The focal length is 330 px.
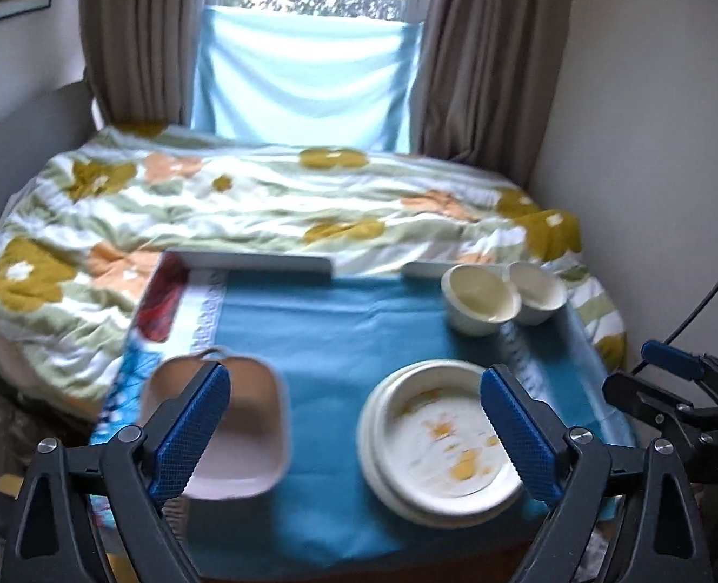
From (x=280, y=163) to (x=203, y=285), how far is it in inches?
30.14

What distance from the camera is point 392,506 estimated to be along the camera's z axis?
26.0cm

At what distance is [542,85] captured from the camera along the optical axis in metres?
1.131

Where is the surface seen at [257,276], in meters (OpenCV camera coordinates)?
(-0.155, -0.022, 0.491)

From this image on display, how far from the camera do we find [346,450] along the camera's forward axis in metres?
0.329

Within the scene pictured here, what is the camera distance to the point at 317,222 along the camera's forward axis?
36.65 inches

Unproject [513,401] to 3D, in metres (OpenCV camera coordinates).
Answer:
(0.050, 0.036, 0.096)

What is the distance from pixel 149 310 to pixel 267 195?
2.239 ft

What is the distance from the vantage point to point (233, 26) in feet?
3.405

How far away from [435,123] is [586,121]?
2.317ft

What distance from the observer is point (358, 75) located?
130.0cm

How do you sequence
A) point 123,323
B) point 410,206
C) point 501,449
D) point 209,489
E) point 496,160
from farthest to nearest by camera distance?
point 496,160 > point 410,206 > point 123,323 > point 501,449 > point 209,489

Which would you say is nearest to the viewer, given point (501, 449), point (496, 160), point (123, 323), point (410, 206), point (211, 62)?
point (501, 449)

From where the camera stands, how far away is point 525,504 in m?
0.288

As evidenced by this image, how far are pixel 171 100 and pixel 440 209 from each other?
4.086 feet

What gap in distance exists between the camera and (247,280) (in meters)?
0.483

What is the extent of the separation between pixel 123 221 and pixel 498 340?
0.973 meters

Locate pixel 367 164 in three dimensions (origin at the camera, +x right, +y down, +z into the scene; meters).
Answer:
(0.031, -0.463, 1.154)

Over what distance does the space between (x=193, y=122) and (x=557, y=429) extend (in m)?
1.749

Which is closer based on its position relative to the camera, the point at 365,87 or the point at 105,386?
the point at 105,386

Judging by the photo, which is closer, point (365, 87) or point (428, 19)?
point (428, 19)

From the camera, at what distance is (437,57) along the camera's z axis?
1.153 m

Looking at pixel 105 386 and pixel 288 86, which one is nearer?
pixel 105 386
